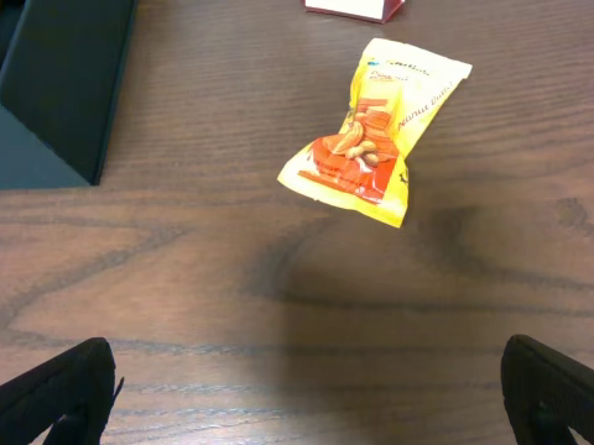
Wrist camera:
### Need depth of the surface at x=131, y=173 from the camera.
Roughly 9.4 in.

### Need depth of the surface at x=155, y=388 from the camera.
Roughly 7.5 in.

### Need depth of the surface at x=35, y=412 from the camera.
Roughly 2.9 in.

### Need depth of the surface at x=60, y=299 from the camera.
Roughly 8.3 in.

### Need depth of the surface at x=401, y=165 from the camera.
Roughly 7.8 in.

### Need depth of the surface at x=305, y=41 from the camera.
Roughly 10.7 in.

